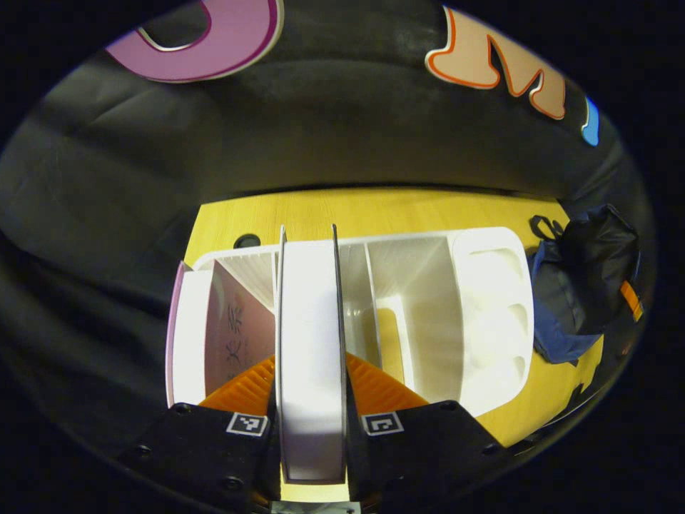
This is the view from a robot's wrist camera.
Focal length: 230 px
more remote of the table at column 370, row 210 and the white bookshelf at column 484, row 300:
the table
range to the thick book at column 310, row 335:
12 centimetres
depth reading for the spot at column 464, row 350:
18 centimetres
camera depth of the spot at column 303, row 268:
15 centimetres
relative depth the spot at column 222, row 126 wrt the spot at column 461, row 304:
5 centimetres
camera range to the spot at column 203, row 242:
38 centimetres
the spot at column 211, row 289 distance from lens:
12 centimetres
